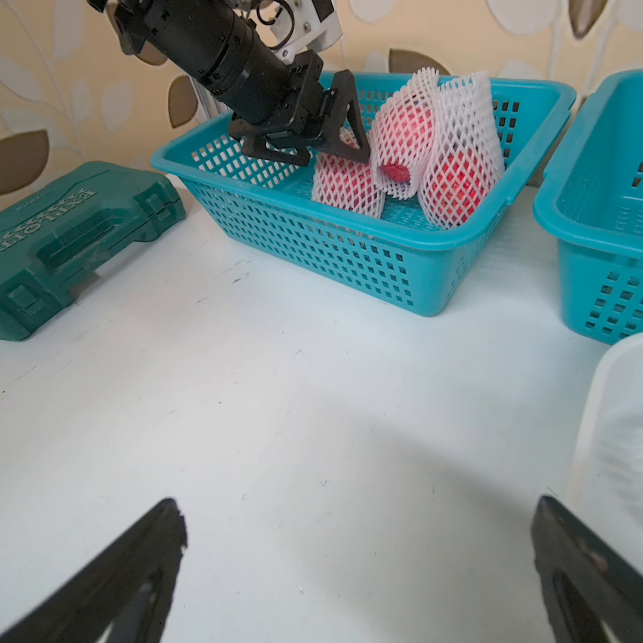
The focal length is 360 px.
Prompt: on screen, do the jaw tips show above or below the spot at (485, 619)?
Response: The jaw tips appear above the spot at (485, 619) in the picture.

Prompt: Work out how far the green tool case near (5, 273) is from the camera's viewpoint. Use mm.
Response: The depth is 361 mm.

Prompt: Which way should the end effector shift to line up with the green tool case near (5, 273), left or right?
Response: From what I can see, left.

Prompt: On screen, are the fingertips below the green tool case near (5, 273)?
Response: Yes.

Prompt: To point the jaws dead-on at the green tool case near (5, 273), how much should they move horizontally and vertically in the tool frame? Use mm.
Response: You'd move 350 mm left and 38 mm down.

